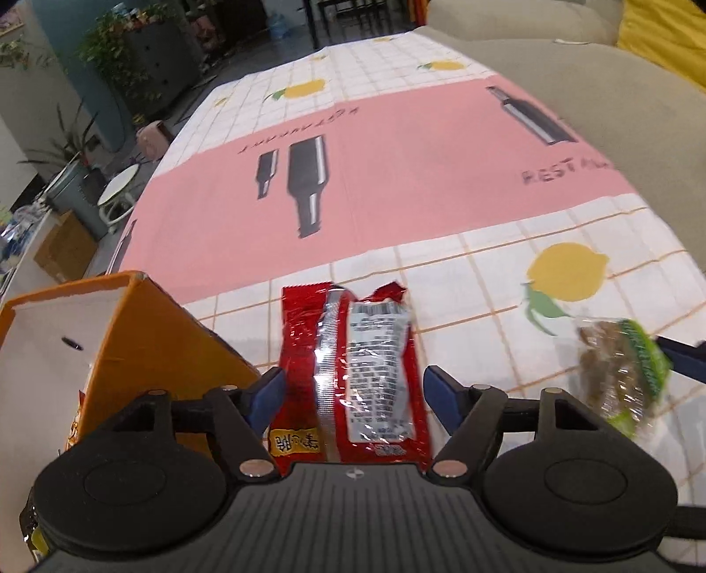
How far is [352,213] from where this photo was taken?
267 mm

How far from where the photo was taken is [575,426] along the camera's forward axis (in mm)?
71

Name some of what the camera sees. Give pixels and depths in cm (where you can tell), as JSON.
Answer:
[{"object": "red snack packet", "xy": [358, 375]}, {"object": "desk", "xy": [397, 185], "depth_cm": 27.4}, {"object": "orange box", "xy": [146, 344], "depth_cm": 10.2}]

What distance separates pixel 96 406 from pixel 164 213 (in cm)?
35.1

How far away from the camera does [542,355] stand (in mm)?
166

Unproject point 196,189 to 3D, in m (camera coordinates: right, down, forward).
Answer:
(-0.200, -0.132, 0.366)

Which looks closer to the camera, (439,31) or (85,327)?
(85,327)

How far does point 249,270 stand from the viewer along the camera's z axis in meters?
0.259

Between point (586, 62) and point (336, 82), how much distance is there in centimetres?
48.9

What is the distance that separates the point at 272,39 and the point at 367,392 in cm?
492.1

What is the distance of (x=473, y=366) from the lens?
0.174m

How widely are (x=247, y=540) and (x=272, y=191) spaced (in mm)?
317

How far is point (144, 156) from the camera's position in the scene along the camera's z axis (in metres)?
1.553

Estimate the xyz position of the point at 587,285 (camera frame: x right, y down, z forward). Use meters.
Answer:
(0.155, -0.006, 0.180)

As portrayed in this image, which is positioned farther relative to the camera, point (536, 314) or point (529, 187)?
point (529, 187)

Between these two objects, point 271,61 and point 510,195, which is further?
point 271,61

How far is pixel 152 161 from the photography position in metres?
1.568

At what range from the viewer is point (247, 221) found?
0.297 m
